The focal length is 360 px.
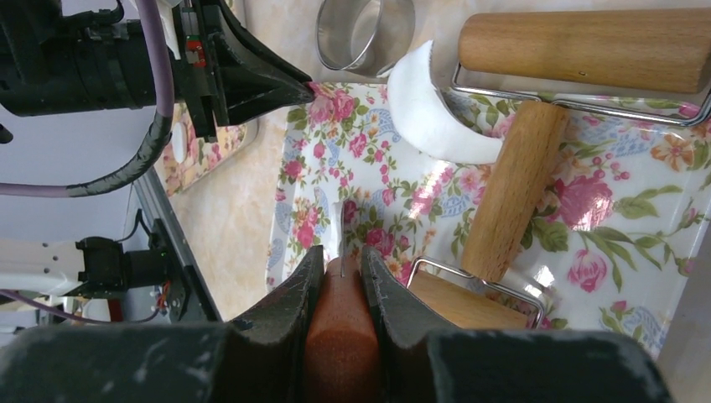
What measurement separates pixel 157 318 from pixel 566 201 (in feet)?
2.29

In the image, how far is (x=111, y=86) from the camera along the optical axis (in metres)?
0.23

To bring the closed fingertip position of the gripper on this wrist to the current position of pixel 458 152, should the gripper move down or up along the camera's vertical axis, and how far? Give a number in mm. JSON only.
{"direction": "up", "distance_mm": 52}

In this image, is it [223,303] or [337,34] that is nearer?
[337,34]

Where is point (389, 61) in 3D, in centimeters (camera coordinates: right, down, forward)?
(2.5, -10.6, 26.9)

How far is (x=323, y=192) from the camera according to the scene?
0.33 metres

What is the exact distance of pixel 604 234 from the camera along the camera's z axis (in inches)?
6.81

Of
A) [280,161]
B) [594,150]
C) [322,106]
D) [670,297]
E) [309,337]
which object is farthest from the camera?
[280,161]

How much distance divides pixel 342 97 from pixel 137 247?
0.70 m

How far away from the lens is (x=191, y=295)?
55.0 cm

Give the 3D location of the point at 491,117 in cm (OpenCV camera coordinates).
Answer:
(8.0, -5.1, 21.4)

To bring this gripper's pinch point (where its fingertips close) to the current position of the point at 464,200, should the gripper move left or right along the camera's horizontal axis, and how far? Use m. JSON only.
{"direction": "right", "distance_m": 0.071}

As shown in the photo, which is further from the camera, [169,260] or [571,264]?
[169,260]

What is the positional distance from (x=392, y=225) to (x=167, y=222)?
53.9 cm

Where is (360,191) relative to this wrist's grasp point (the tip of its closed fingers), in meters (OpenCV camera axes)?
(0.008, -0.031, 0.140)

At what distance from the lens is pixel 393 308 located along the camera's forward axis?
0.08 metres

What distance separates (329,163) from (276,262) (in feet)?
0.40

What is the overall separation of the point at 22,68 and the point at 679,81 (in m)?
0.33

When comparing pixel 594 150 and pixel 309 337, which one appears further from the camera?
pixel 594 150

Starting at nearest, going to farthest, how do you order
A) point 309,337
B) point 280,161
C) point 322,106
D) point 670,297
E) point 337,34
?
point 309,337 < point 670,297 < point 337,34 < point 322,106 < point 280,161

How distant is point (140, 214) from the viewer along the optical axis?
0.77m

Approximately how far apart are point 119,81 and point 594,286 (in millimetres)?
299

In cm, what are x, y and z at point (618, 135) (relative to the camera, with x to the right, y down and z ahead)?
(12.3, -3.2, 16.8)

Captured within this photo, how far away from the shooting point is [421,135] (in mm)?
228

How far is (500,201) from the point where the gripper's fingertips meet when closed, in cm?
8.4

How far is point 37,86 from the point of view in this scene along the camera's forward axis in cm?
22.0

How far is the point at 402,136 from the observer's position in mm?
261
